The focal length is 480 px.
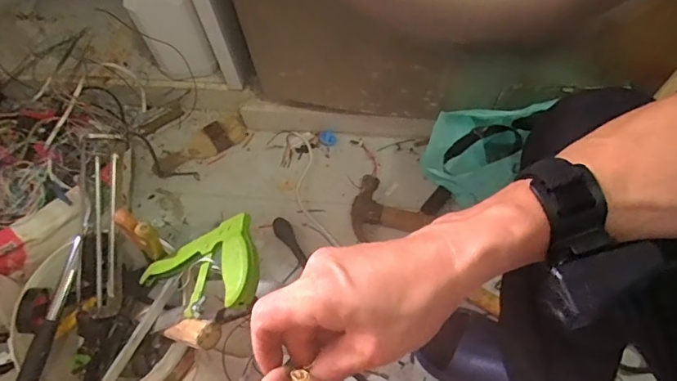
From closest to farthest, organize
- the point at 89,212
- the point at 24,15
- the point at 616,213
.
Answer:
the point at 616,213 < the point at 89,212 < the point at 24,15

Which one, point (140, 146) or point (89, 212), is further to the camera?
point (140, 146)

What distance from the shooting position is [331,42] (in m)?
0.66

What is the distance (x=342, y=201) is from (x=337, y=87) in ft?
0.68

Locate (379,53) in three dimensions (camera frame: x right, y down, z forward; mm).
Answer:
(56, -185, 653)

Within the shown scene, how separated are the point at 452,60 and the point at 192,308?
0.44m

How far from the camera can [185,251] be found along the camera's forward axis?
597mm

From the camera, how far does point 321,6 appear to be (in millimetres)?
591

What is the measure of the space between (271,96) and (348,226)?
0.26m

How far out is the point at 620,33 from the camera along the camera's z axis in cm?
57.9

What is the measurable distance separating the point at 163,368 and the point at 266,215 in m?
0.30

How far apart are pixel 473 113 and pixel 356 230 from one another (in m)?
0.28

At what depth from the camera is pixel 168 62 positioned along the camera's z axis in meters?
0.84

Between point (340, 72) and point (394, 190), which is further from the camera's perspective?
point (394, 190)

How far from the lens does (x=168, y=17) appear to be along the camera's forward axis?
0.76 metres

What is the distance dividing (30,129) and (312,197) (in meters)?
0.47

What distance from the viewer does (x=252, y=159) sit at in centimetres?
89.5

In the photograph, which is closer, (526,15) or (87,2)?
(526,15)

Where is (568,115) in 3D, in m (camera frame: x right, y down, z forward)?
(0.188, -0.061, 0.394)

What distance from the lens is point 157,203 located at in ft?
2.84

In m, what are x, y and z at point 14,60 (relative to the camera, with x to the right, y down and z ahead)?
(-0.620, -0.248, 0.926)

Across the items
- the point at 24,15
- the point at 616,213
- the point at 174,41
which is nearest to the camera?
the point at 616,213

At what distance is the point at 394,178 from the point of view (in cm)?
86.0
